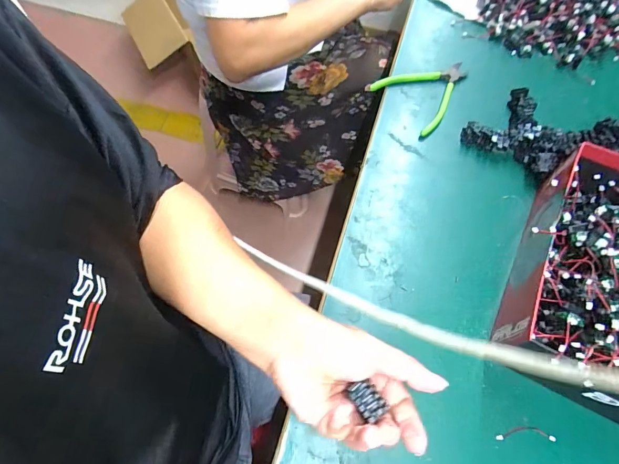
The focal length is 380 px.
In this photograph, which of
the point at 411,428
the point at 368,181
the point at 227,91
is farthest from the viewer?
the point at 227,91

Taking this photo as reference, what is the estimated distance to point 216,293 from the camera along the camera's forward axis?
328mm

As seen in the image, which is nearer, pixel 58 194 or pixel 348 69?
pixel 58 194

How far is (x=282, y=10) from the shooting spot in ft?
1.758

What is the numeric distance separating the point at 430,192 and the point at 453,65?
0.716 feet

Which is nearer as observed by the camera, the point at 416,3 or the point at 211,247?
the point at 211,247

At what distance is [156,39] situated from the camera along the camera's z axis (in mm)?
1517

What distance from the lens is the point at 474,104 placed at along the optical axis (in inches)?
20.68

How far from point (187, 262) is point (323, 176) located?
76.8 cm

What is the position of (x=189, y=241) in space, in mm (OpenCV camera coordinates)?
(-112, 9, 353)

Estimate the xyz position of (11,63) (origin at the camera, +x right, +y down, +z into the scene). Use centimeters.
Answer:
(-15.3, -8.7, 19.4)

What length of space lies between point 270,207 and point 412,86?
739 mm

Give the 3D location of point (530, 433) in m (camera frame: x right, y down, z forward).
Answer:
(0.207, 0.190, 0.354)

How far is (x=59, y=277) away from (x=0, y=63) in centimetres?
11.2

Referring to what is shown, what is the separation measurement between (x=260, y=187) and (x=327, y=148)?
0.892 feet

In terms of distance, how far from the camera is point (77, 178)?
22.8 cm

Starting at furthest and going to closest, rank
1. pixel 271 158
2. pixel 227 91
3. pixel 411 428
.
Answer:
pixel 271 158
pixel 227 91
pixel 411 428

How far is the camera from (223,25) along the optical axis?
52.7 cm

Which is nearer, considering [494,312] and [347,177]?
[494,312]

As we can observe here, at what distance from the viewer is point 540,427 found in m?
0.356

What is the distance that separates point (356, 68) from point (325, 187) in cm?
40.2

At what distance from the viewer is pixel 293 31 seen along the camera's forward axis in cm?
53.9

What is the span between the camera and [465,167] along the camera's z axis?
495 mm
